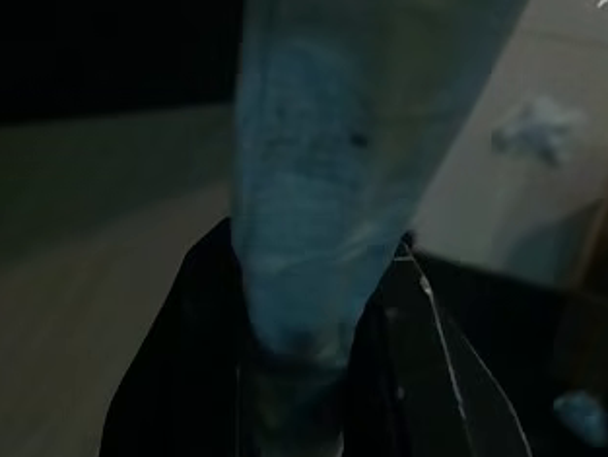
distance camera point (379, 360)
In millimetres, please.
That's 74 mm.

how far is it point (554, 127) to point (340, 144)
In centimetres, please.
I'd say 93.6 cm.

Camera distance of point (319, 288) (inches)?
That's 2.8 in.

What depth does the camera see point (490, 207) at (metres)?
Roughly 0.912 m from the viewpoint.

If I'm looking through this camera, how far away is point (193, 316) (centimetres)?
It's about 7.0 cm away.

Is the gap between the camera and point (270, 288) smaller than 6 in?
Yes

